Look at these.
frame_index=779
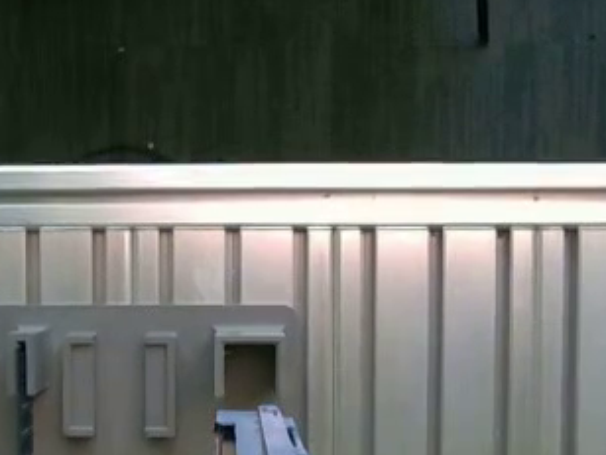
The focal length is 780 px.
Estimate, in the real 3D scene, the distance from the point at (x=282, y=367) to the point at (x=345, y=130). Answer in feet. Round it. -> 3 feet or so.
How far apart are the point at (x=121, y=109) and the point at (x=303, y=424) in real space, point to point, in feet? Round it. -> Close to 3 feet.
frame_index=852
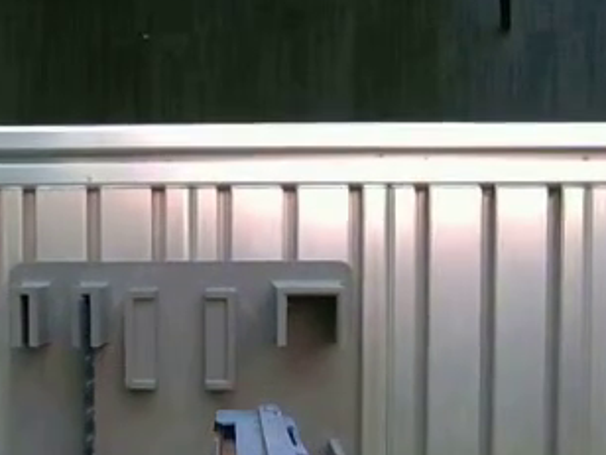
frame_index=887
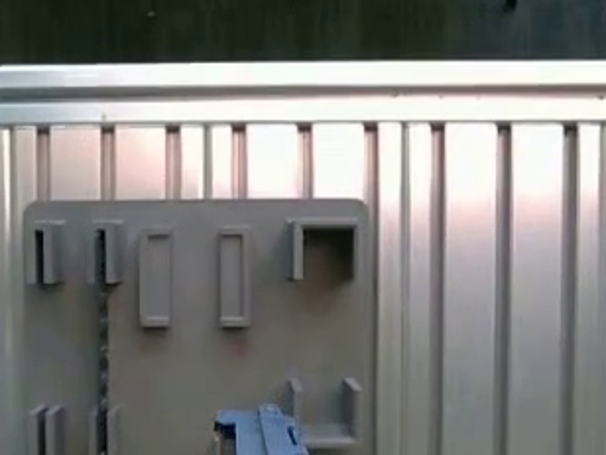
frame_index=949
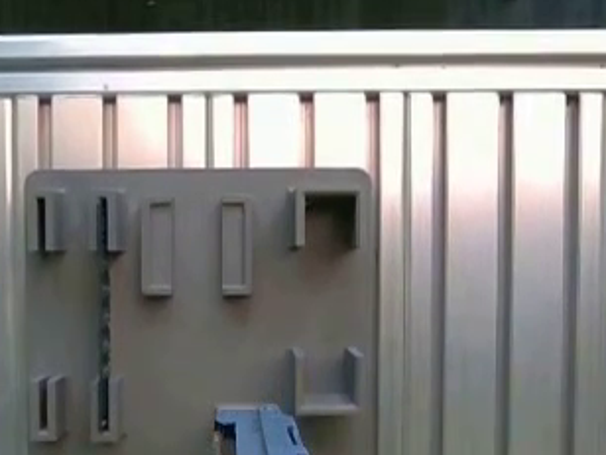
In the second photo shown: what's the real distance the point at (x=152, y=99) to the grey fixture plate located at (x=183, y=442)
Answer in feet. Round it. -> It's about 3 feet.
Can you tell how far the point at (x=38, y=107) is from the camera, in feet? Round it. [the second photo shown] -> Around 4 feet.
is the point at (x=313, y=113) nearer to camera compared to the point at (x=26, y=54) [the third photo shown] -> yes
